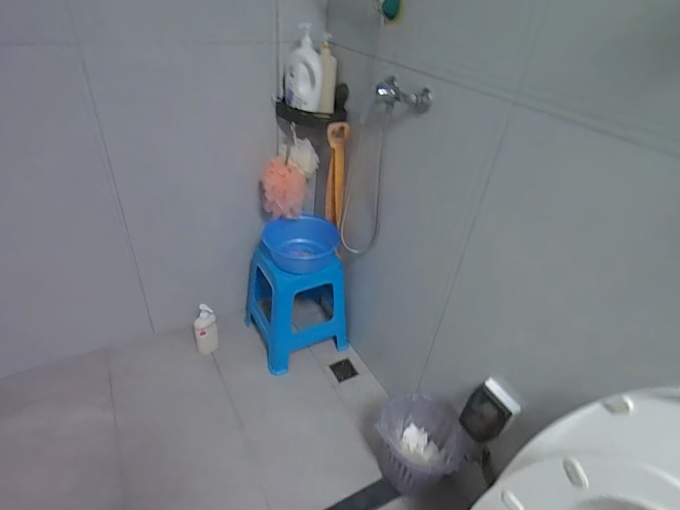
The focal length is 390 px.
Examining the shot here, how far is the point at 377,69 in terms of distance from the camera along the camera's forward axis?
3.932ft

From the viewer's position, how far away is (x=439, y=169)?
108.9 centimetres

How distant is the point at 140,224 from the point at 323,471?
4.063ft

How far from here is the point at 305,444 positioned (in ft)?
4.81

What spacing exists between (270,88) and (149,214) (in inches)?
29.30

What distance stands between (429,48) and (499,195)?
1.404 ft

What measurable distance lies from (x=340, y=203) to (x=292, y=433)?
912 mm

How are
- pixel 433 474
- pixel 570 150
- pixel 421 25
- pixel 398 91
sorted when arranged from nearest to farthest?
pixel 570 150 → pixel 421 25 → pixel 398 91 → pixel 433 474

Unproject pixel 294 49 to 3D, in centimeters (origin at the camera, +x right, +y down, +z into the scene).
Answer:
(-16.2, -71.7, 136.2)

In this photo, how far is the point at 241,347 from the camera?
1.87 m

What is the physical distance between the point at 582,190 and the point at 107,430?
1619mm

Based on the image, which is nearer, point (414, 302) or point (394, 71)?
point (394, 71)

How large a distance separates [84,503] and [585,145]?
165.8 cm

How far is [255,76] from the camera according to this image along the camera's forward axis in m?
1.52

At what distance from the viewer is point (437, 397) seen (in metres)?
1.31

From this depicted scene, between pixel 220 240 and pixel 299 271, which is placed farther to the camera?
pixel 220 240

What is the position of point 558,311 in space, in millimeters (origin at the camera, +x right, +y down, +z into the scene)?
(490, 126, 916)

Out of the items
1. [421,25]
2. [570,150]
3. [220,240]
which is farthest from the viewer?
[220,240]

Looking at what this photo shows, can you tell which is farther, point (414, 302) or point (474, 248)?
point (414, 302)

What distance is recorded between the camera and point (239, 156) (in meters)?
1.68

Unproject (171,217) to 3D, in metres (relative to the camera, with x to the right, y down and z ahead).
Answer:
(-0.757, -0.169, 1.706)

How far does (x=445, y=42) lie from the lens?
98.2 cm

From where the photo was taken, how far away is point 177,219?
172.4 cm
